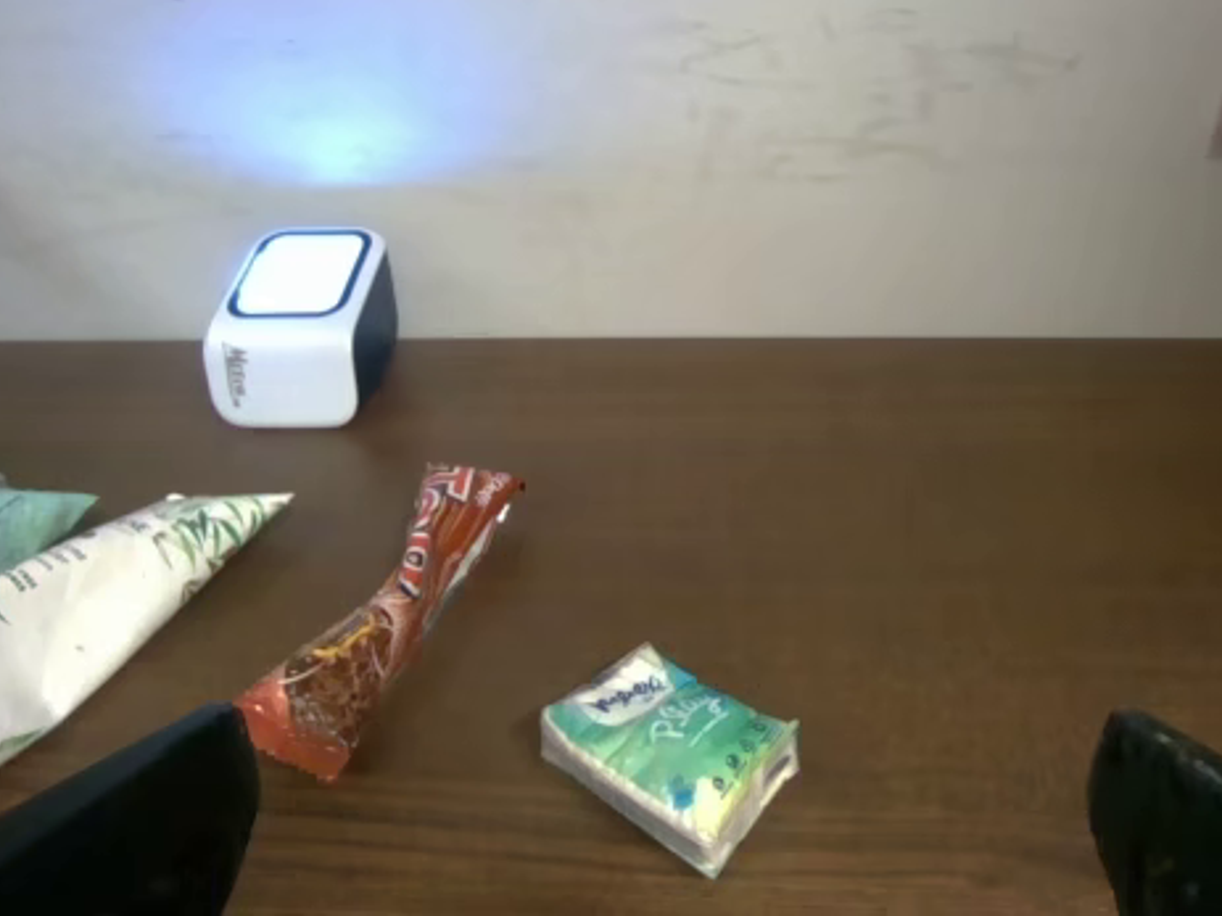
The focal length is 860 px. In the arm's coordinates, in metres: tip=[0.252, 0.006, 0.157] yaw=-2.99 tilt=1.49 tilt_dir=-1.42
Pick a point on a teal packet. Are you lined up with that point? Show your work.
Teal packet: pixel (684, 756)
Where the gripper would land if lowered vertically: below the image
Gap right in the image: about 0.000 m
Gap up in the image: about 0.120 m
Image right, in the arm's axes = (cos(yaw), sin(yaw)) = (cos(-2.99), sin(-2.99)) = (-0.989, -0.151)
Image up, in the arm's axes = (-sin(yaw), cos(yaw)) = (0.151, -0.989)
Move = gap right * image right + gap up * image up = 0.000 * (-0.989, -0.151) + 0.120 * (0.151, -0.989) = (0.018, -0.119) m
Goal = tip + move = (0.252, 0.006) + (0.018, -0.119) = (0.270, -0.113) m
Distance to move = sqrt(0.018^2 + (-0.119)^2) = 0.120 m
Lined up (within 0.02 m)? 0.120 >= 0.02, so no
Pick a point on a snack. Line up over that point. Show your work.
Snack: pixel (310, 706)
Where the gripper would land if lowered vertically: below the image
Gap right in the image: about -0.134 m
Gap up in the image: about 0.152 m
Image right, in the arm's axes = (cos(yaw), sin(yaw)) = (cos(-2.99), sin(-2.99)) = (-0.989, -0.151)
Image up, in the arm's axes = (-sin(yaw), cos(yaw)) = (0.151, -0.989)
Move = gap right * image right + gap up * image up = -0.134 * (-0.989, -0.151) + 0.152 * (0.151, -0.989) = (0.155, -0.130) m
Goal = tip + move = (0.252, 0.006) + (0.155, -0.130) = (0.407, -0.124) m
Distance to move = sqrt(0.155^2 + (-0.130)^2) = 0.202 m
Already lined up (within 0.02 m)? 0.202 >= 0.02, so no
